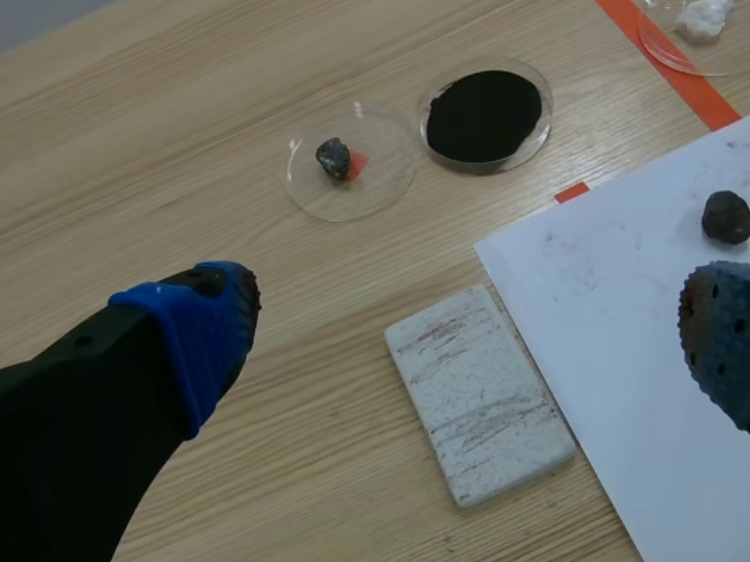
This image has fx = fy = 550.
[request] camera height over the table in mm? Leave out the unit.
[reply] 284
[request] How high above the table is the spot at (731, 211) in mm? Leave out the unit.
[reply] 18
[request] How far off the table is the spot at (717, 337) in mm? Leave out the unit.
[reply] 184
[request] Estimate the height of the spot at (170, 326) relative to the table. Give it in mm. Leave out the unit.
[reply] 212
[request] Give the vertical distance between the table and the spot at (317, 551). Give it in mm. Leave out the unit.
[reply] 0
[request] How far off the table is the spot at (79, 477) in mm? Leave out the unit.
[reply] 218
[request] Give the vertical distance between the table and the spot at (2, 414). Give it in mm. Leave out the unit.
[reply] 233
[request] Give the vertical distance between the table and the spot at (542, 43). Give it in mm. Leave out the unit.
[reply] 0
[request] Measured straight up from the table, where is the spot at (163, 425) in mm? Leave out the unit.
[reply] 203
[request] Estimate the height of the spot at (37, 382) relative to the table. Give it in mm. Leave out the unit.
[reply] 230
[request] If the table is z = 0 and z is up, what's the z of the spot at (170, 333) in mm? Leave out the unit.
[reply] 211
